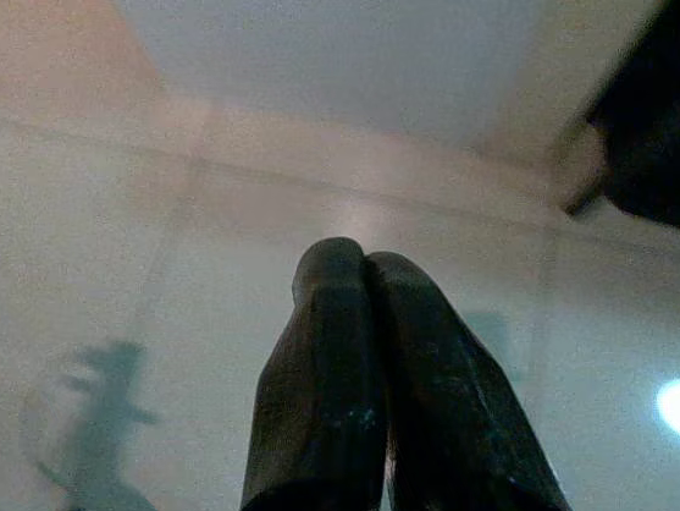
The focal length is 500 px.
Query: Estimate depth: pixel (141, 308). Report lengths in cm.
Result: 73.0
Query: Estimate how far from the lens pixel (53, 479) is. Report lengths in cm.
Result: 66.0
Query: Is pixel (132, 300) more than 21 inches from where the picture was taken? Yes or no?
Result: Yes
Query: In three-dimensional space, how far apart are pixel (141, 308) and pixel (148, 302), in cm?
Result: 1.4
